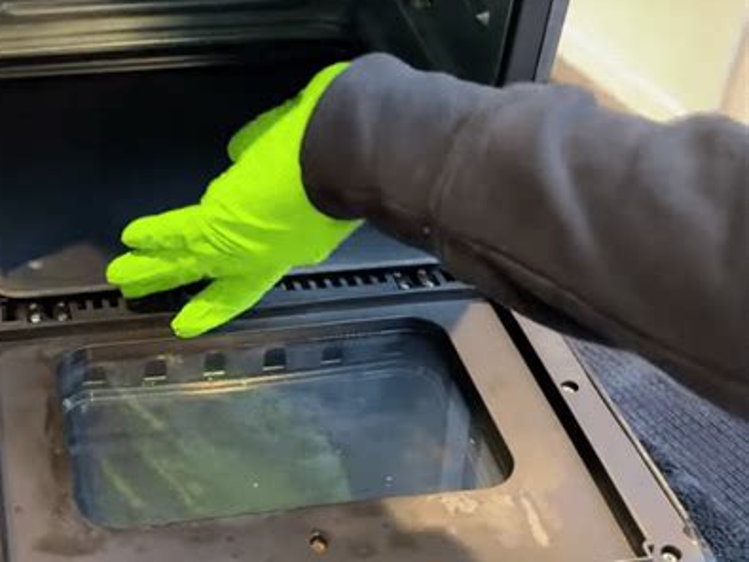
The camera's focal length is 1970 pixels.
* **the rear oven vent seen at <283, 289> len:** 260 mm
